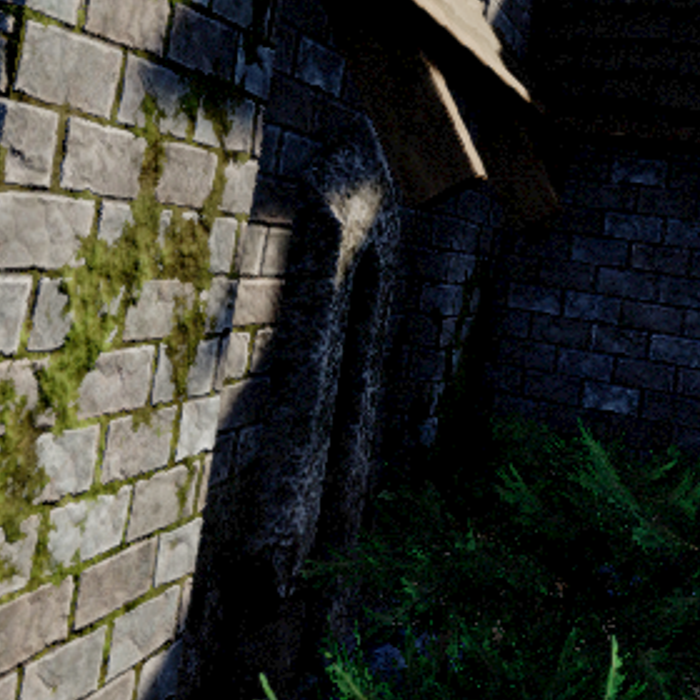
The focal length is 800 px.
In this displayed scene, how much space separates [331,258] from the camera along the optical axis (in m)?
3.36

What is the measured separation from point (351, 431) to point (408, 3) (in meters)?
2.02

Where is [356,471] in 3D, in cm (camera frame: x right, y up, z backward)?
(6, -53, -394)

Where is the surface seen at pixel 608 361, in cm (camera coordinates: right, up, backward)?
(170, -7, -512)

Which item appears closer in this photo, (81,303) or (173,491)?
(81,303)

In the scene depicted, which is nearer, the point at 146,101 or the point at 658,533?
the point at 146,101

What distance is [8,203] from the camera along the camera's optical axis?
6.08ft

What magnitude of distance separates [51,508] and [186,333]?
0.56 meters

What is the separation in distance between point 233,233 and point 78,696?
50.5 inches

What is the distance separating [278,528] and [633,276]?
2825 mm

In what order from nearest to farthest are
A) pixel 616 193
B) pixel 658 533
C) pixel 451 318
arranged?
1. pixel 658 533
2. pixel 451 318
3. pixel 616 193

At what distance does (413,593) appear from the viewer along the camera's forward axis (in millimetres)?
3437

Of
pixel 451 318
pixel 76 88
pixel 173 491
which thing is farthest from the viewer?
pixel 451 318

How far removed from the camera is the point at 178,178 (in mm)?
2299

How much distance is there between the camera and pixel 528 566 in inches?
146

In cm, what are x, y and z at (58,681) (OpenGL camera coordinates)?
(-69, -79, -237)

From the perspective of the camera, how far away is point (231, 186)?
2.51 meters

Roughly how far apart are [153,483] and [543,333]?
3.37 meters

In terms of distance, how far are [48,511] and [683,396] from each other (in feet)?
12.9

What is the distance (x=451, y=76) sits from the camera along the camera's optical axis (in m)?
3.66

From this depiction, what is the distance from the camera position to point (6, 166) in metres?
1.82

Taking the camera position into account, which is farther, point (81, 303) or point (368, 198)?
point (368, 198)

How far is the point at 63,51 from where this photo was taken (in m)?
1.86
